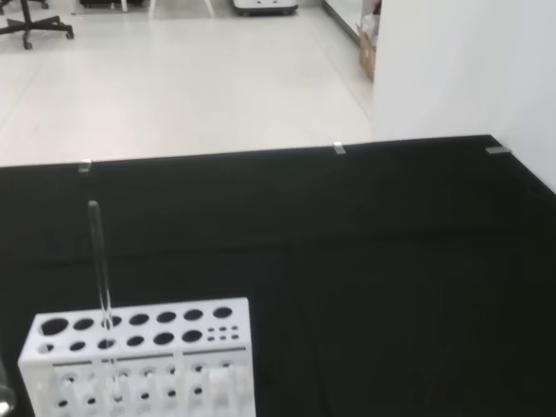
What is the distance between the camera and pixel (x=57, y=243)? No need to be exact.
901 mm from the camera.
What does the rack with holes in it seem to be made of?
It seems to be made of plastic.
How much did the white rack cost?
The photo doesn't show what the rack cost, so I can't tell.
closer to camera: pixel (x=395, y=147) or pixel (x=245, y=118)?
Pixel (x=395, y=147) is closer to the camera.
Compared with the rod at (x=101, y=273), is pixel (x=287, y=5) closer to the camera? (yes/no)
No.
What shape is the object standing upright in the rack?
Long, thin and straight
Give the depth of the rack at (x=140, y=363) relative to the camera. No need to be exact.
Around 626 mm.
